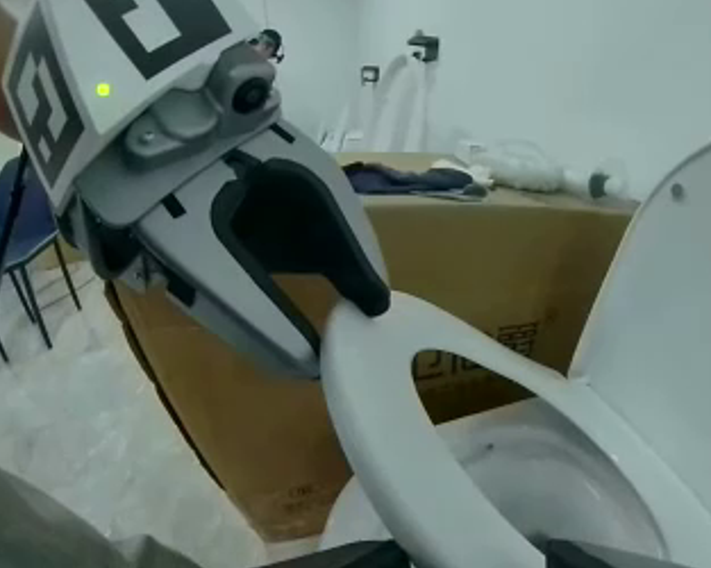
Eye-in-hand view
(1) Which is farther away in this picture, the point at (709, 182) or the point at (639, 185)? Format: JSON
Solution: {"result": "point at (639, 185)"}
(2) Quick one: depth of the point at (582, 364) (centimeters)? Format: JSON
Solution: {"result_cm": 39.6}
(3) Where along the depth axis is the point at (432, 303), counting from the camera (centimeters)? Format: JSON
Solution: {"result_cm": 45.1}
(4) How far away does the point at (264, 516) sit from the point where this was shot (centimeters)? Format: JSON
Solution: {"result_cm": 58.5}
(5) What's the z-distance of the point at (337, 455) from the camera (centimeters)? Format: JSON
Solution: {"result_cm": 53.6}
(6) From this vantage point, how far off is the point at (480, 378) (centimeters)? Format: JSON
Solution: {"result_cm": 51.4}
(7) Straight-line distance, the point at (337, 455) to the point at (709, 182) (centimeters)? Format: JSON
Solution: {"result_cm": 63.3}
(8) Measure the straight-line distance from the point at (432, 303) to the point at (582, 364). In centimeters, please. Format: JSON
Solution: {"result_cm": 23.1}
